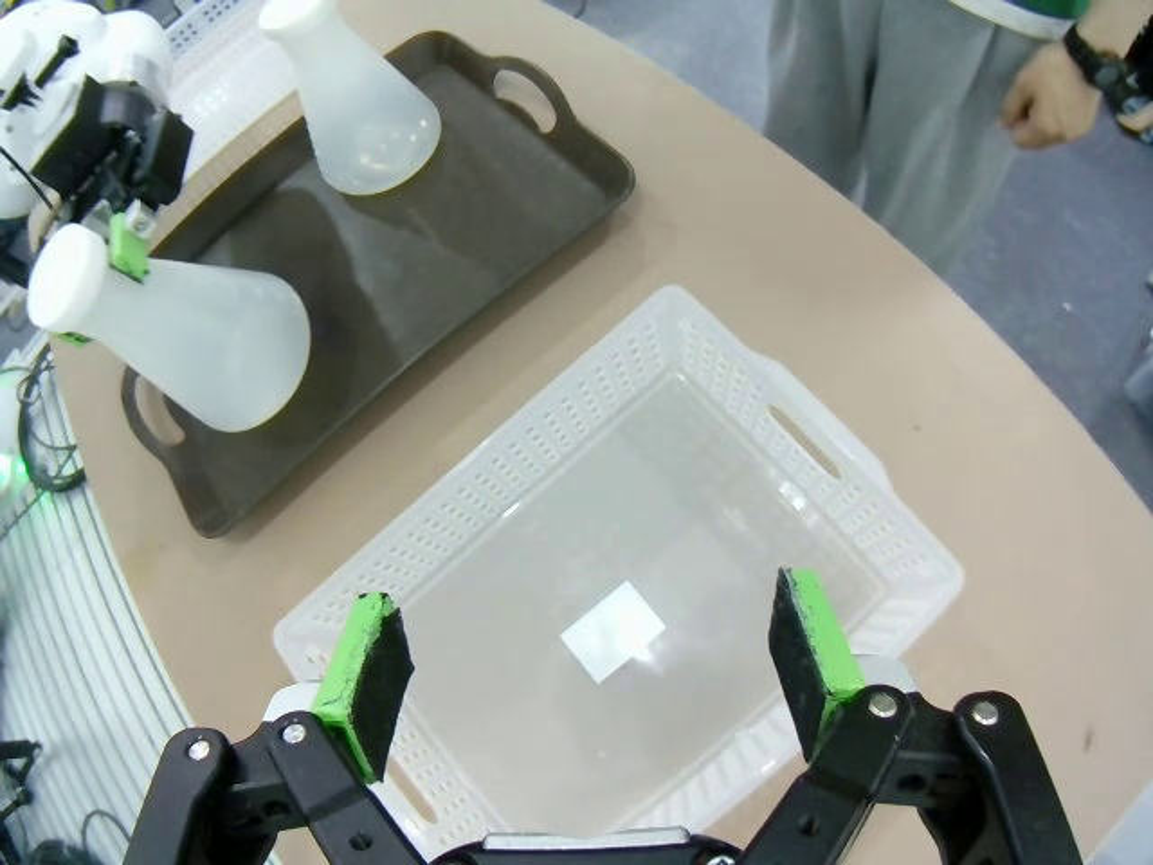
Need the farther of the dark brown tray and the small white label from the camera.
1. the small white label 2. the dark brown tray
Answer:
2
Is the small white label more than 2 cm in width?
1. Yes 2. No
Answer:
1
